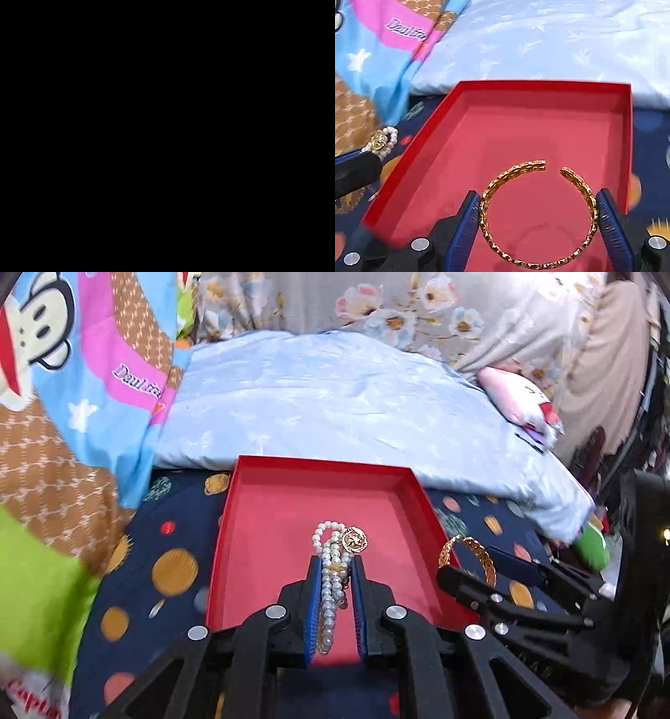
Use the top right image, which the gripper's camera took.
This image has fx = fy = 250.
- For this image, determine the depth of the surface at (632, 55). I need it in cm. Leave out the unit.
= 32.2
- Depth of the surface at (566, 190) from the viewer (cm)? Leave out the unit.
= 24.0
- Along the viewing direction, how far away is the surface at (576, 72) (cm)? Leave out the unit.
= 32.7
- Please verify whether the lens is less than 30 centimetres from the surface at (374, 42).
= Nope.
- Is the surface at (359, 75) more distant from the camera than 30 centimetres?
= Yep.
